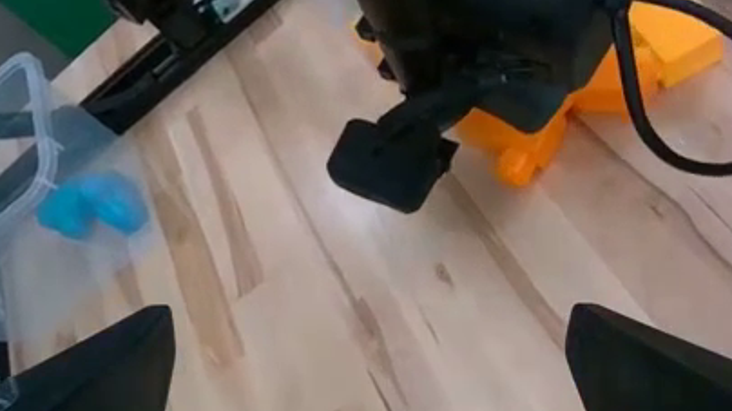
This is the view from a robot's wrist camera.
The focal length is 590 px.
Query: Please indicate whether the gripper jaws are to the right or left of the yellow block @ (680, 38) in the image.
Result: left
Query: Gripper should close in on the yellow block @ (680, 38). Down or up in the image?
Result: up
Query: Would 700 millimeters of travel straight ahead put the fingertips short of the yellow block @ (680, 38)?
Result: No
